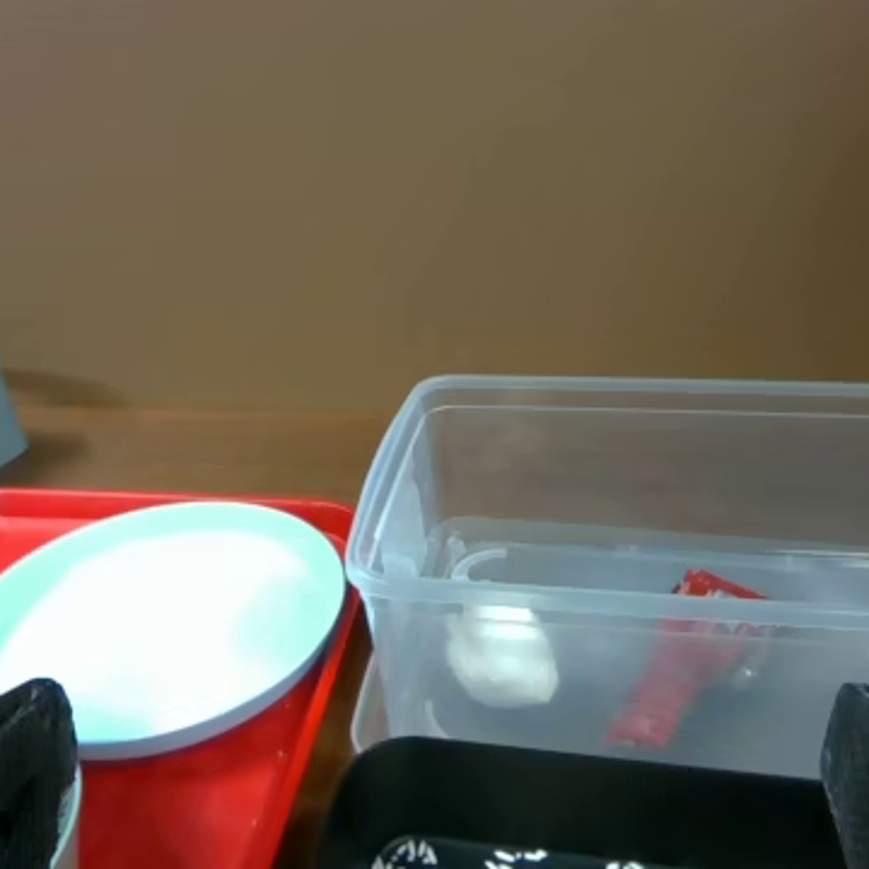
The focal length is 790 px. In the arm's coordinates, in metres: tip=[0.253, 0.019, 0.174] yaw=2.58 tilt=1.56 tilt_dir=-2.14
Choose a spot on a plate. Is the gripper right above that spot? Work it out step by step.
Plate: at (170, 611)
Spot straight below the gripper: below the picture
Gap right in the picture ≈ -0.147 m
Gap up in the picture ≈ 0.251 m
Picture right, in the arm's axes = (cos(yaw), sin(yaw)) = (cos(2.58), sin(2.58)) = (-0.846, 0.533)
Picture up, in the arm's axes = (-sin(yaw), cos(yaw)) = (-0.533, -0.846)
Move = gap right × picture right + gap up × picture up = -0.147 × (-0.846, 0.533) + 0.251 × (-0.533, -0.846) = (-0.009, -0.291) m
Target = tip + move = (0.253, 0.019) + (-0.009, -0.291) = (0.244, -0.272) m
Length of the move = √((-0.009)² + (-0.291)²) = 0.291 m
Lined up (within 0.02 m)? 0.291 ≥ 0.02, so no
